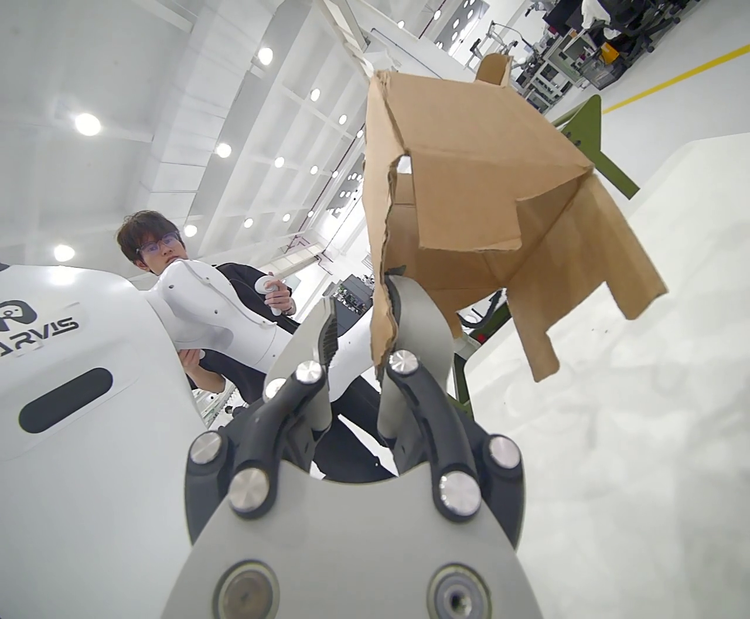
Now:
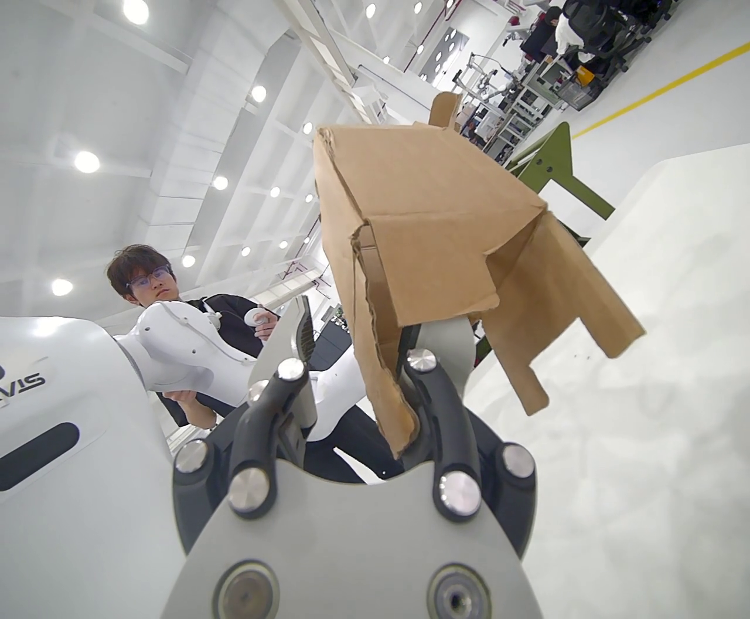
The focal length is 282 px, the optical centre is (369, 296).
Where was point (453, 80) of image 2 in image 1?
[471, 49]
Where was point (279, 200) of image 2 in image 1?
[284, 171]
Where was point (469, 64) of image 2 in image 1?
[488, 33]
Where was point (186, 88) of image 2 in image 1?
[191, 47]
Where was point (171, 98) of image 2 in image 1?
[175, 58]
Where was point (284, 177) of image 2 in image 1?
[289, 146]
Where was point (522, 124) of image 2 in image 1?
[540, 101]
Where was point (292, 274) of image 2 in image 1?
[295, 248]
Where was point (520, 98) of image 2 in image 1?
[540, 73]
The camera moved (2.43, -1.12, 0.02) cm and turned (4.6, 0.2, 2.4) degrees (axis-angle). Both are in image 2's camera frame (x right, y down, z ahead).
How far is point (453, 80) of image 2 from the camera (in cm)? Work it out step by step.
Same point in image 1: (471, 49)
Lens distortion: too large to triangulate
Estimated depth: about 519.2 cm
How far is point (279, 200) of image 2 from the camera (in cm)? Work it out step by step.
Same point in image 1: (284, 171)
Lens distortion: small
Corrected for the turn = (284, 171) rotated by (-4.6, -0.2, -2.4) degrees = (281, 201)
Shift in x = 281 - 279 = 2 px, too small to triangulate
Estimated depth: about 500.8 cm
